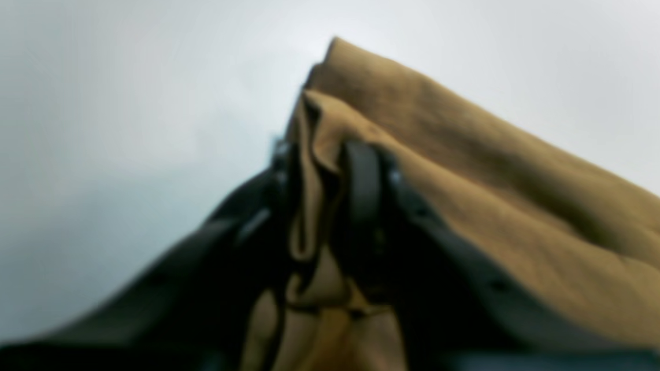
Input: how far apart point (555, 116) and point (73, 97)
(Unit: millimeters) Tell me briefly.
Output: From point (555, 116) to point (73, 97) it is 214 mm.
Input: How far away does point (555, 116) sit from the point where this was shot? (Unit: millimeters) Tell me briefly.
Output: In camera coordinates, point (555, 116) has a depth of 163 mm.
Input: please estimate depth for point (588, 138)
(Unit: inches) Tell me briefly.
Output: In this image, the depth of point (588, 138) is roughly 6.6 in.
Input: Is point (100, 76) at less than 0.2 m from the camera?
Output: Yes.
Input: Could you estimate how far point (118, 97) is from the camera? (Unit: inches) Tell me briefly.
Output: The z-distance from the camera to point (118, 97) is 4.4 in.
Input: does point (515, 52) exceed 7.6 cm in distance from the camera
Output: Yes.
